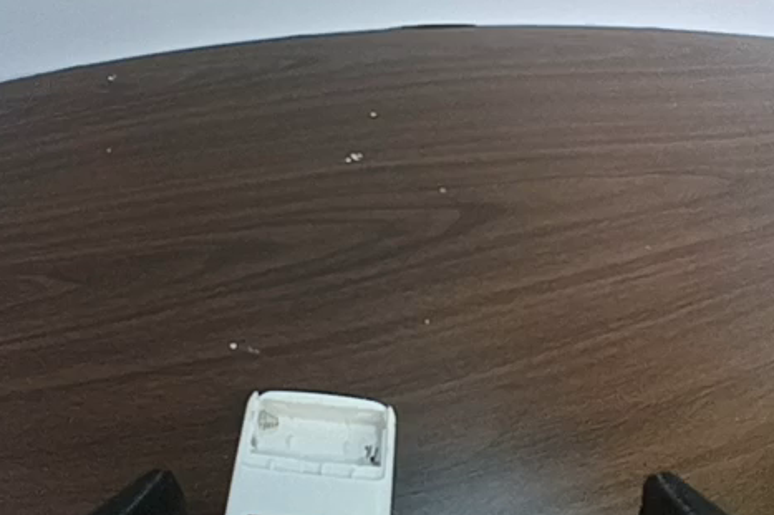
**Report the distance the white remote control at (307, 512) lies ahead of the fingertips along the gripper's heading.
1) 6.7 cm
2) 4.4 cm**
2) 4.4 cm

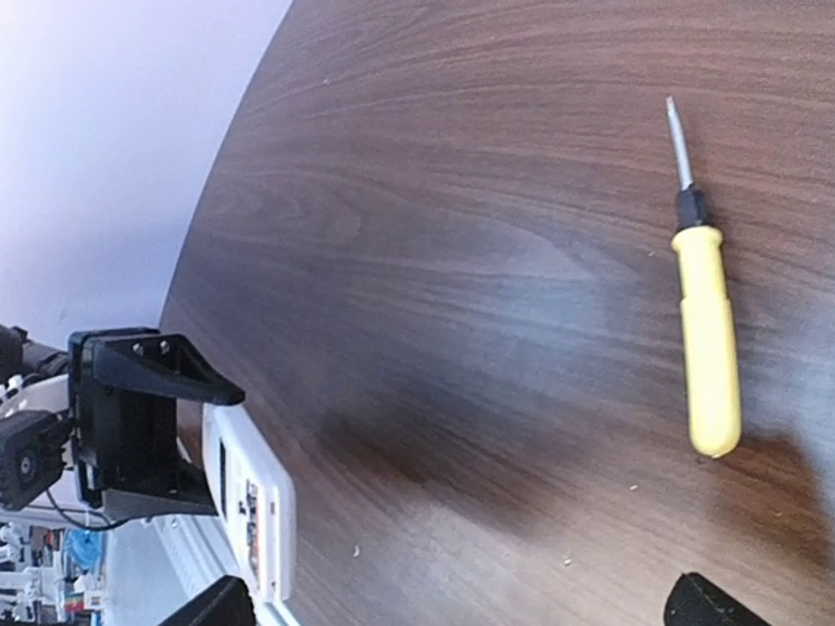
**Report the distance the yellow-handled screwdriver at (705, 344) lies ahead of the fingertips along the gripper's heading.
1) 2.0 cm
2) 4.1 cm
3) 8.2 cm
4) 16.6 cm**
3) 8.2 cm

